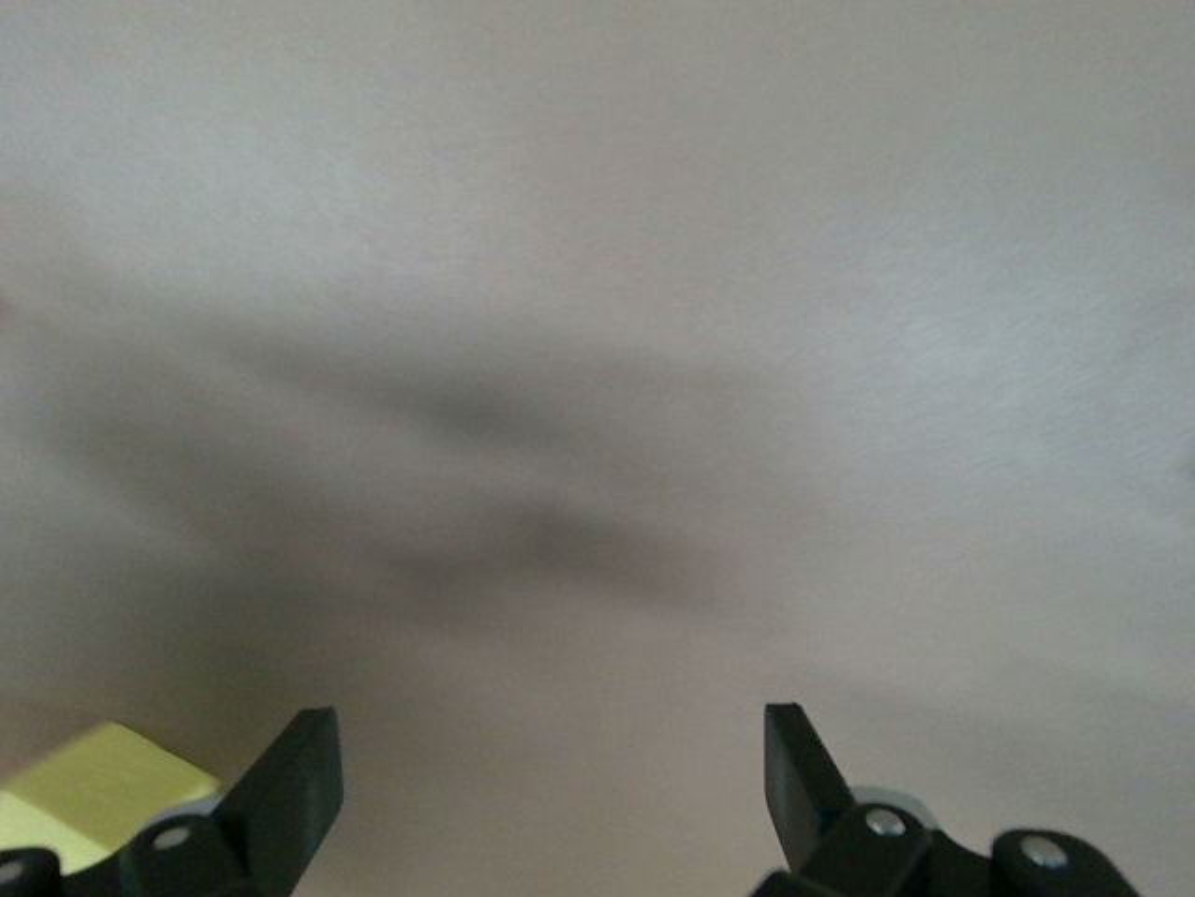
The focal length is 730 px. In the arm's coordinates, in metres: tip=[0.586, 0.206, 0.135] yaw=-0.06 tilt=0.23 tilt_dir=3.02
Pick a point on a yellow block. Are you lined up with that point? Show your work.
Yellow block: at (94, 793)
Spot straight below the gripper: (651, 561)
Offset right in the image: about -0.238 m
Offset up in the image: about -0.103 m
Image right, in the arm's axes = (cos(yaw), sin(yaw)) = (cos(-0.06), sin(-0.06)) = (0.998, -0.060)
Image up, in the arm's axes = (-sin(yaw), cos(yaw)) = (0.060, 0.998)
Move = offset right * image right + offset up * image up = -0.238 * (0.998, -0.060) + (-0.103) * (0.060, 0.998) = (-0.244, -0.089) m
Target = tip + move = (0.586, 0.206) + (-0.244, -0.089) = (0.342, 0.117) m
Distance to move = sqrt((-0.244)^2 + (-0.089)^2) = 0.260 m
Lined up (within 0.02 m)? 0.260 >= 0.02, so no
